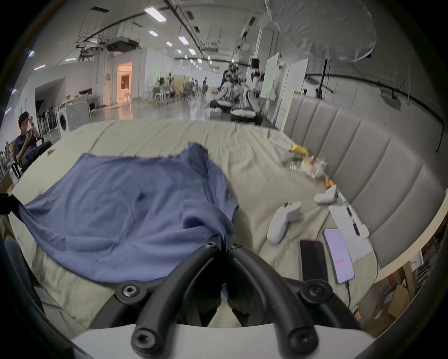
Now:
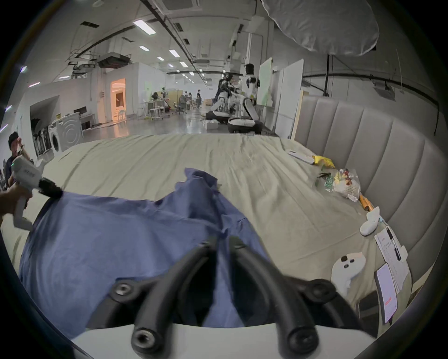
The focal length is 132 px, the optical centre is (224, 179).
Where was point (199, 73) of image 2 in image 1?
[207, 60]
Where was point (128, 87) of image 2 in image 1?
[135, 71]
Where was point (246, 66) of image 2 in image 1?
[252, 60]
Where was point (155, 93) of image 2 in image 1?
[162, 78]
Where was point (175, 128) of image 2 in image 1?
[179, 114]
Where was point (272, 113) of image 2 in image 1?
[274, 106]
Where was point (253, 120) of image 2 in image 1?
[254, 112]
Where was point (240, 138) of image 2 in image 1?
[234, 126]
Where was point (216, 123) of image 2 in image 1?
[219, 111]
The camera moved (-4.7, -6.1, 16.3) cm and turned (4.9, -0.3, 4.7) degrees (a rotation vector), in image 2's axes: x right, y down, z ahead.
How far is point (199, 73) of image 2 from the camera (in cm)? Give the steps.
In image 1: (207, 60)
Lens distortion: too large to triangulate
Depth by eye ≈ 505.6 cm
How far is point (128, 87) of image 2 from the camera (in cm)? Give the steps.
In image 1: (135, 71)
Lens distortion: too large to triangulate
Depth by eye ≈ 413.8 cm
